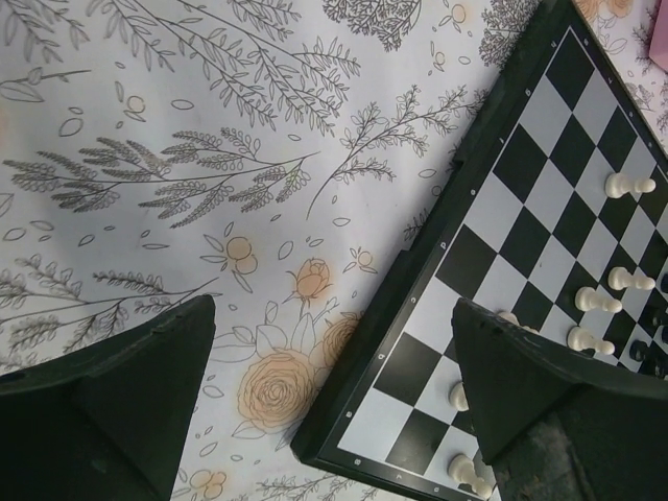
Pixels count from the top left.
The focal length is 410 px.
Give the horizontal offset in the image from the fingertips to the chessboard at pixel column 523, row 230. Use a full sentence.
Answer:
The left-right offset of the chessboard with respect to the end effector is 10.8 cm right.
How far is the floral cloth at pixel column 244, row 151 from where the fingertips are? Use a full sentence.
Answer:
The straight-line distance between the gripper tips and the floral cloth is 7.5 cm.
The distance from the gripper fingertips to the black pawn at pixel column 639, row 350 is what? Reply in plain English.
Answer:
Straight-line range from the fingertips to the black pawn at pixel column 639, row 350: 28.4 cm.
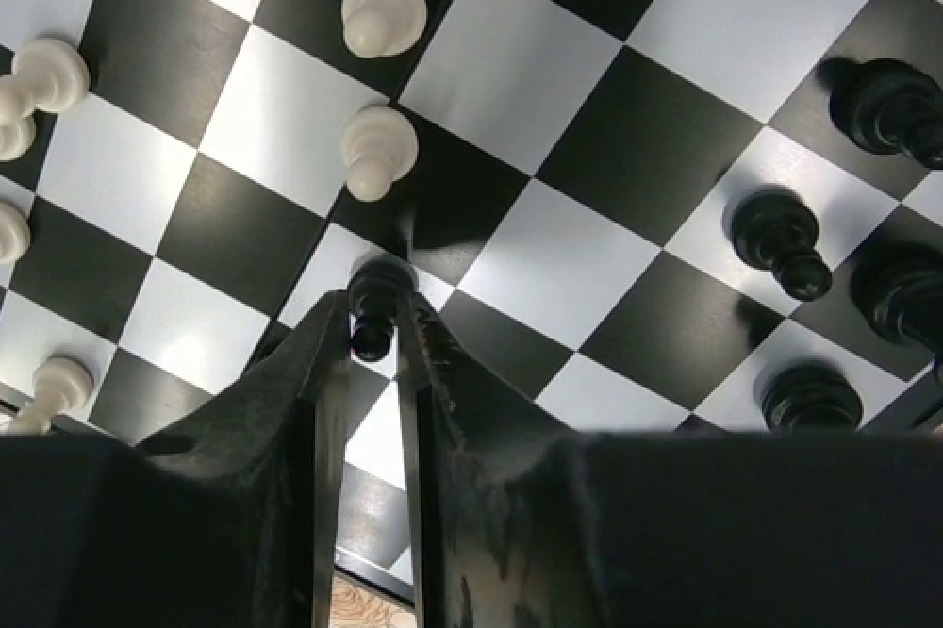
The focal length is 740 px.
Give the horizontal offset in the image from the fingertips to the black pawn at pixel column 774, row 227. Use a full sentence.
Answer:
The left-right offset of the black pawn at pixel column 774, row 227 with respect to the end effector is 7.8 cm right.
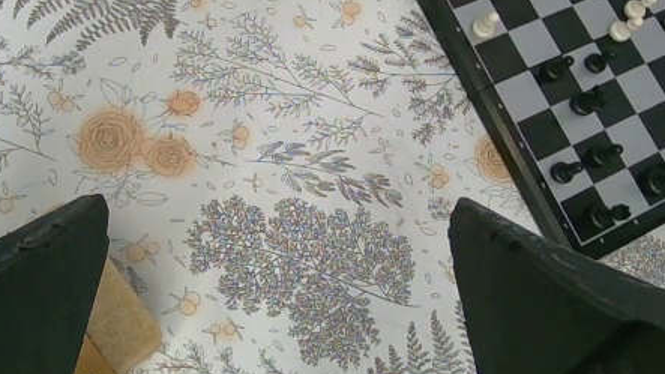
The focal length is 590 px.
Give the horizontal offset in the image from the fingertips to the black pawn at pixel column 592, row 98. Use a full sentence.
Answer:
The left-right offset of the black pawn at pixel column 592, row 98 with respect to the end effector is 22.8 cm right.
